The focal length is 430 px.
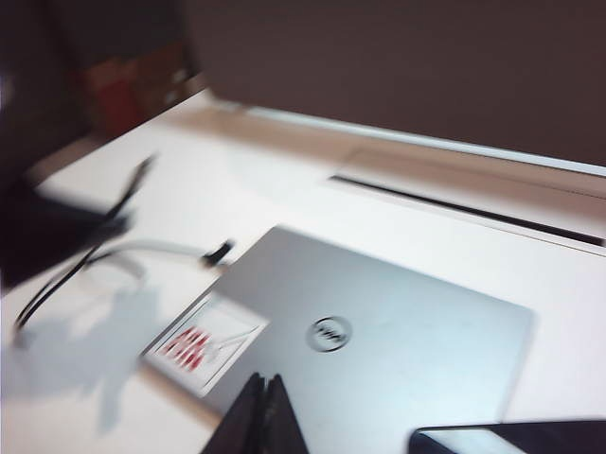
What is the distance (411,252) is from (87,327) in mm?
392

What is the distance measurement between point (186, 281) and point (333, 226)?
0.204m

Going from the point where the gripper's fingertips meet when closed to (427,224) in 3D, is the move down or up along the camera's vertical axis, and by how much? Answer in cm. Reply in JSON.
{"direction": "up", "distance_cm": 3.8}

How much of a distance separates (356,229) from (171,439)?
319 millimetres

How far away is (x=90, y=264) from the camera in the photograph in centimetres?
59.6

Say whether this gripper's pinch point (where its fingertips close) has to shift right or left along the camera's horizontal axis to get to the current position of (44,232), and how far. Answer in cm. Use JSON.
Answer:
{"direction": "left", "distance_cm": 16.5}

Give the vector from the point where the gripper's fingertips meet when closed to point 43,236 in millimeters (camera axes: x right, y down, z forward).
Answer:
(-166, -30, 190)

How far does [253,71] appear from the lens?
800 millimetres

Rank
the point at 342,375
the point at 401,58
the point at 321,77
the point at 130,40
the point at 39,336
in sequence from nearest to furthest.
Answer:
the point at 342,375
the point at 39,336
the point at 401,58
the point at 321,77
the point at 130,40

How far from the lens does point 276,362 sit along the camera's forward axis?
15.95 inches

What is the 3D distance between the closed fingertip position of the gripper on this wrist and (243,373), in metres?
0.327

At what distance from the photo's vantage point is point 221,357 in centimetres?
42.0

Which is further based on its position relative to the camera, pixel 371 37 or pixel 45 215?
pixel 371 37

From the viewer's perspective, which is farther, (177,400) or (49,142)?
(49,142)

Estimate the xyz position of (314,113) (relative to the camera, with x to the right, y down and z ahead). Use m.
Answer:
(0.012, -0.205, 0.783)

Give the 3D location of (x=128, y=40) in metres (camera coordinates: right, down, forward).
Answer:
(-1.116, -1.149, 2.681)

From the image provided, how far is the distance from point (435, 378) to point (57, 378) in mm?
383

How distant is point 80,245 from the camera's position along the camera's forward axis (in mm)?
297

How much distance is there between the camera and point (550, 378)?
372mm

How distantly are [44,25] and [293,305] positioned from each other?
9.179 feet

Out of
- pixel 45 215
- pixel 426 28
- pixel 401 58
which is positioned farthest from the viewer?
pixel 401 58

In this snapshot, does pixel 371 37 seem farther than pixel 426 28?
Yes

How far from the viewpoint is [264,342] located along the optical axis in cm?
42.4

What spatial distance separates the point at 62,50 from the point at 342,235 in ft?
8.738

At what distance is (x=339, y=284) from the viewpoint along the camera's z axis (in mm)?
470

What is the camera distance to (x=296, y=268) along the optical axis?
49.8 centimetres

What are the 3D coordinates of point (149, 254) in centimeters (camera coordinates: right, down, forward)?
(-21.9, 4.1, 59.4)
